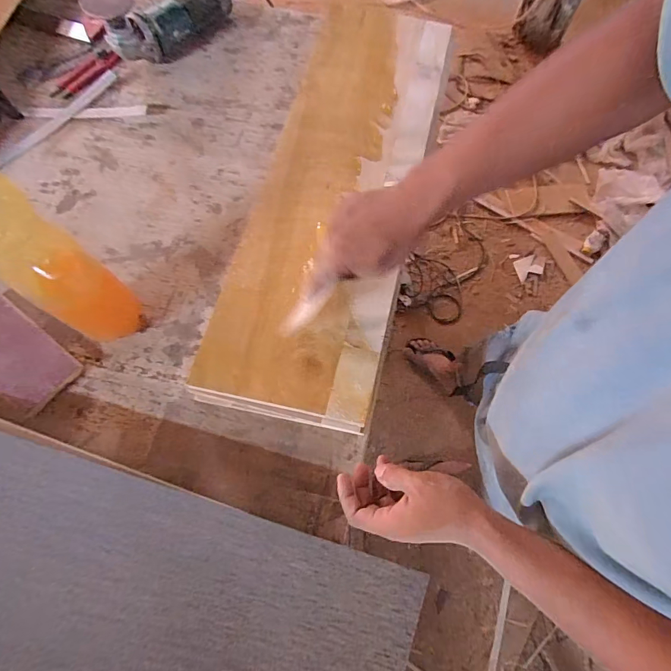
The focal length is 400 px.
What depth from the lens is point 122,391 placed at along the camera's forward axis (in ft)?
1.914

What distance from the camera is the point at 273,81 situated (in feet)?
2.583

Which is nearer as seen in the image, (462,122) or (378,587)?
(378,587)

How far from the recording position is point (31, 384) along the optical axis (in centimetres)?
58.1

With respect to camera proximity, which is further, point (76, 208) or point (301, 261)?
point (76, 208)

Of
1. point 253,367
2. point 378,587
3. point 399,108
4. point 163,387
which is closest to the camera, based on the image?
point 378,587

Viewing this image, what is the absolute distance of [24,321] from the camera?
0.613 m

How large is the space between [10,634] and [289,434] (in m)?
0.340

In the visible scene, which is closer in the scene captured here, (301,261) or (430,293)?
(301,261)

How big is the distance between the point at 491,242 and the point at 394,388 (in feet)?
2.360

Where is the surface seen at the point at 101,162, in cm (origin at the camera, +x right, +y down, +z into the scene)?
(-38.9, -29.3, 73.3)

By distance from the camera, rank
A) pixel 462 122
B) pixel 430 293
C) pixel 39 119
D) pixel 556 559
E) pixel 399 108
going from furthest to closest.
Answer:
pixel 462 122
pixel 430 293
pixel 39 119
pixel 399 108
pixel 556 559

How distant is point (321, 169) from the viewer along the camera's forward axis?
2.087 ft

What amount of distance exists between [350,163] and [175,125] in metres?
0.343

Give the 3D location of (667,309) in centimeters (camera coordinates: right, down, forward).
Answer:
(20.0, -1.6, 22.3)

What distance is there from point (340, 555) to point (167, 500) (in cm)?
21.1

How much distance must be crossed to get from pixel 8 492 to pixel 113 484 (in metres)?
0.116

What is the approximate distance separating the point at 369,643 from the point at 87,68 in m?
1.025

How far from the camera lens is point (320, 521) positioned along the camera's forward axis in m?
0.510

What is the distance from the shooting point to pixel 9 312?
2.028 ft

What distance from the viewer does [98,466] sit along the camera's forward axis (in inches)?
19.88

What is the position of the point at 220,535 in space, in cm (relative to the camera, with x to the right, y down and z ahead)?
(-12.7, 22.9, 47.2)

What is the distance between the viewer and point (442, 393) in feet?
4.427
